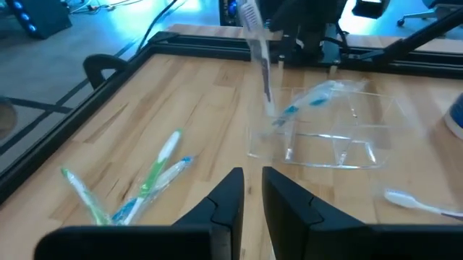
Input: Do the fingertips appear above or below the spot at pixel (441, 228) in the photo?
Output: In the photo, the fingertips are above the spot at pixel (441, 228).
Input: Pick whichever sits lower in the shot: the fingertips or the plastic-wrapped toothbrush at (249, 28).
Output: The fingertips are lower in the shot.
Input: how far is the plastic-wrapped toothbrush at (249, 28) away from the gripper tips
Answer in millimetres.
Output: The plastic-wrapped toothbrush at (249, 28) lies roughly 188 mm from the fingertips.
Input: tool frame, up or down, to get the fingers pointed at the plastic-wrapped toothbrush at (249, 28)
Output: To aim directly at the plastic-wrapped toothbrush at (249, 28), the end effector must shift, in its own frame, up.
